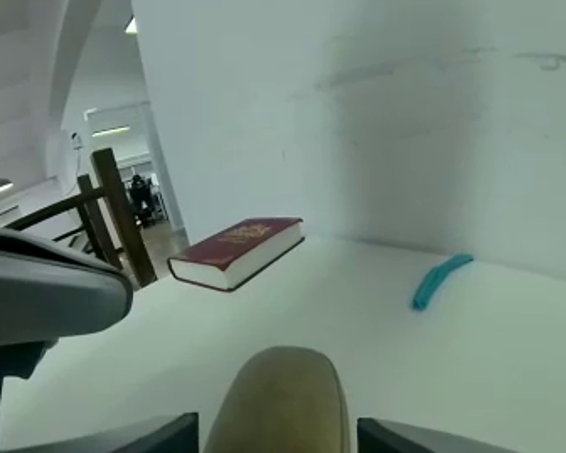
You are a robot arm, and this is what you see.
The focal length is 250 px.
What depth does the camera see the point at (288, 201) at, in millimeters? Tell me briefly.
The estimated depth of the point at (288, 201) from the camera is 547mm.
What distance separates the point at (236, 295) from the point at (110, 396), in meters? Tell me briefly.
The direct distance between the point at (236, 295) and the point at (110, 396) works out to 0.202m.
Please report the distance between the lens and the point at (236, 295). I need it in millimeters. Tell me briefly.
The camera is separated from the point at (236, 295) by 341mm.
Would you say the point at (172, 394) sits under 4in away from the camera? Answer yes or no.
no
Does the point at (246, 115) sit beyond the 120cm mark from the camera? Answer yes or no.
no
